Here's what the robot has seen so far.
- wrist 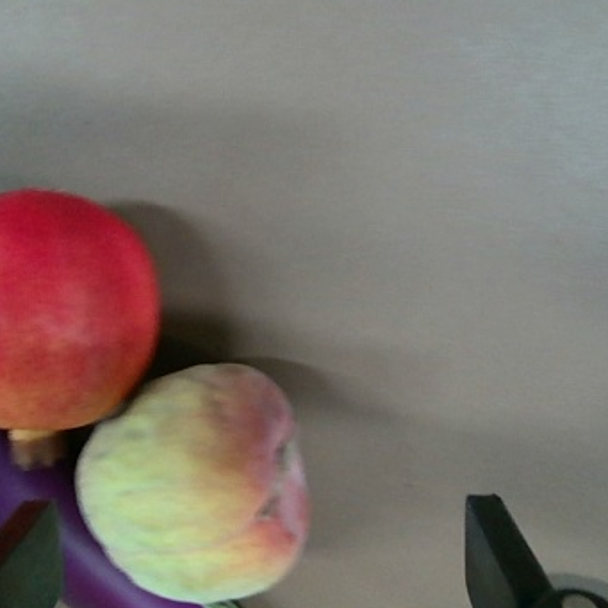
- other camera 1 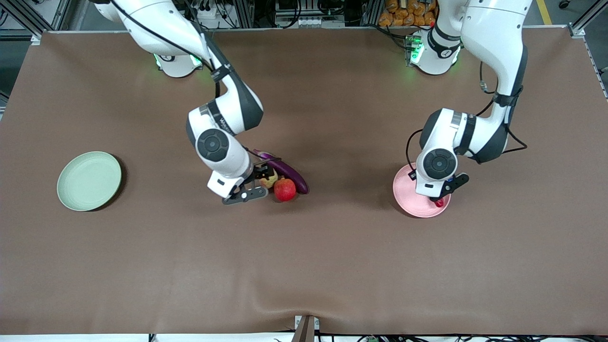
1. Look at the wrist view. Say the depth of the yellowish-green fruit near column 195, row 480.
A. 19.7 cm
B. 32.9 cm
A
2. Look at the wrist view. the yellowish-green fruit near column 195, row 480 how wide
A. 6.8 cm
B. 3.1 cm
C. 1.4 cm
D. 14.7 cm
A
